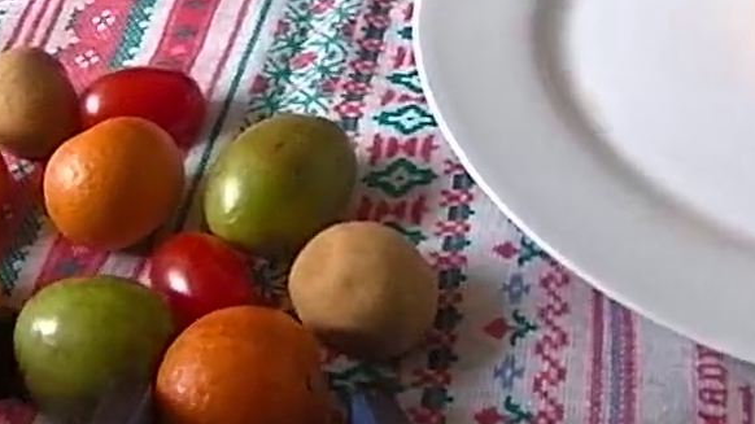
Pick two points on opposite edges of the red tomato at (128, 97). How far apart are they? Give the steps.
True span ≈ 3.0 cm
Edge pixels: (87, 88), (206, 115)
Span in pixels = √((206 - 87)² + (115 - 88)²) = 122 px
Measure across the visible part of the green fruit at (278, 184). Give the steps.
True span ≈ 3.5 cm
Edge pixels: (212, 231), (348, 136)
Span in pixels = √((348 - 212)² + (231 - 136)²) = 166 px
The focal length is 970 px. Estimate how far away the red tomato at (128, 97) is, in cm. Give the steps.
Depth = focal length × true span / span in pixels = 970 × 3.0 / 122 = 23.9 cm
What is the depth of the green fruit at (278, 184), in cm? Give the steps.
Depth = focal length × true span / span in pixels = 970 × 3.5 / 166 = 20.5 cm
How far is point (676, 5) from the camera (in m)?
0.238
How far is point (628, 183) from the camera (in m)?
0.197
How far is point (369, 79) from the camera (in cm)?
24.4
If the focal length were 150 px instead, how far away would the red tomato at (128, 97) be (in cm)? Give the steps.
Depth = focal length × true span / span in pixels = 150 × 3.0 / 122 = 3.7 cm
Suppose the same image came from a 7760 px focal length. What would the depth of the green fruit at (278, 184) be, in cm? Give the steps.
Depth = focal length × true span / span in pixels = 7760 × 3.5 / 166 = 163.6 cm
